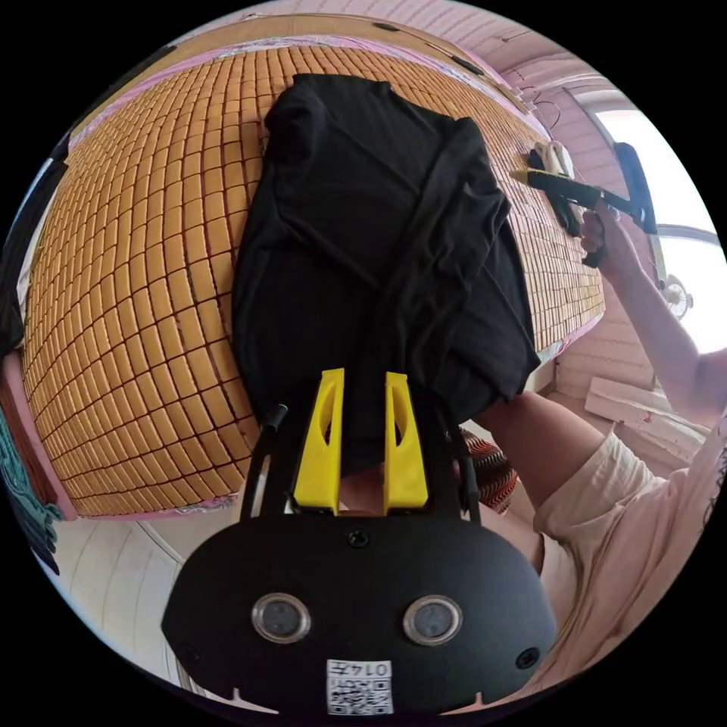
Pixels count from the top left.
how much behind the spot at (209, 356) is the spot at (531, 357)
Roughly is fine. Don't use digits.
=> eighteen centimetres
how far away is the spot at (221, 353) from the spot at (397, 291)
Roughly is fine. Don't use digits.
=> twenty-one centimetres
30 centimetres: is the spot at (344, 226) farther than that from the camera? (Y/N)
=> N
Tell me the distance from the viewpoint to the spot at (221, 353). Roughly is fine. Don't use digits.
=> twenty centimetres
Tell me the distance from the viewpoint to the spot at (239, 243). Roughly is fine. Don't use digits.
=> eighteen centimetres
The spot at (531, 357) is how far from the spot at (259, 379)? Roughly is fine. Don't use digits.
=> forty-nine centimetres
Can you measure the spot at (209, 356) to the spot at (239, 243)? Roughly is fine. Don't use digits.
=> thirteen centimetres
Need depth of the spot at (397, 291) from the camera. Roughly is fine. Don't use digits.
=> twenty-four centimetres
